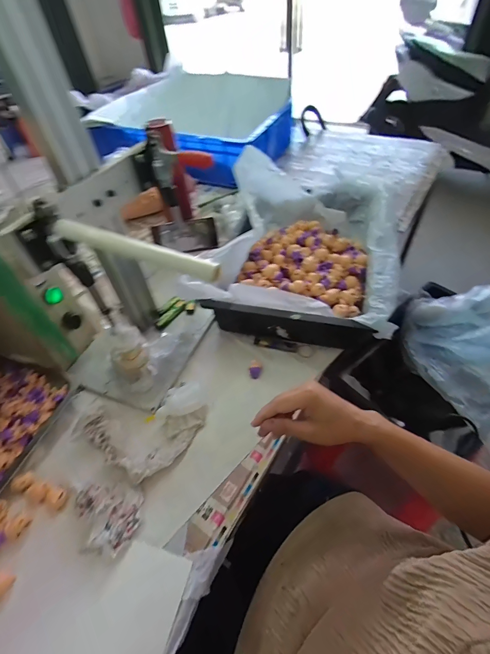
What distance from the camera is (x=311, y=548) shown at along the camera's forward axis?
428 mm

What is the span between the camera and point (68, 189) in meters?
0.425

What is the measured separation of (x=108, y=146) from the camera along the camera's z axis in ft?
3.489

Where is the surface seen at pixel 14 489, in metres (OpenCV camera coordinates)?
(-0.326, 0.231, 0.448)

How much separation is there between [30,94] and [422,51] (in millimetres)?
2547

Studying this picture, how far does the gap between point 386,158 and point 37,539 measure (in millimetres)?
1256

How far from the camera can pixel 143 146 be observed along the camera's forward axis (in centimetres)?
49.0

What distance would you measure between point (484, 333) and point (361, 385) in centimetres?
28.1

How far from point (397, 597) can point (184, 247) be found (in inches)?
30.11

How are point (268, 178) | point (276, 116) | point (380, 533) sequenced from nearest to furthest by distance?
point (380, 533)
point (268, 178)
point (276, 116)

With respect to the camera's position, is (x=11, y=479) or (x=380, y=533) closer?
(x=380, y=533)

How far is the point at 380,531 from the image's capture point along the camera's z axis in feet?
1.357

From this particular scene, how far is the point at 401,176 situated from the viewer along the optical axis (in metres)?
0.957

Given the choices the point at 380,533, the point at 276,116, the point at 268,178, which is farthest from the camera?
the point at 276,116

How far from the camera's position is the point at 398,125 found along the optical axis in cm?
231.1

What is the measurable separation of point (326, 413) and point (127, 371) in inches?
13.58

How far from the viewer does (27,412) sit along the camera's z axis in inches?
19.92

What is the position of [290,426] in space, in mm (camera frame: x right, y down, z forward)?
(54, 119, 377)

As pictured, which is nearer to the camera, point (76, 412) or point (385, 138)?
point (76, 412)

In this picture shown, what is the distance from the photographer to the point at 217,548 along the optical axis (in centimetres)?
40.8

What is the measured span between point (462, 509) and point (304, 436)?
18.3cm

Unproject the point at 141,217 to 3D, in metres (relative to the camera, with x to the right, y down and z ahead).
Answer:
(-0.297, -0.316, 0.909)

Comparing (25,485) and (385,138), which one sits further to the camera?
(385,138)
